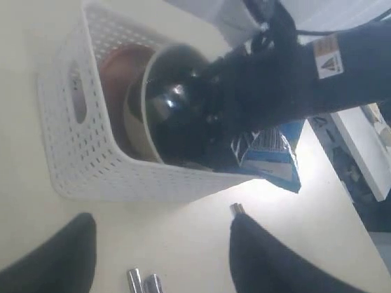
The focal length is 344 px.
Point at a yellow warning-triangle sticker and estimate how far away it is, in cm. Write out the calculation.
Position in the image: (331, 60)
Edges: (323, 38), (331, 76)
Size in the image = sqrt((331 - 323)^2 + (76 - 38)^2) = 39 px
Actual size: about 2.6 cm
Distance = focal length * actual size / size in the image = 344 * 2.6 / 39 = 22.9 cm
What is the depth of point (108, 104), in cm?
30.6
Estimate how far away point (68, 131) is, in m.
0.261
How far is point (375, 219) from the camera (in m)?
1.765
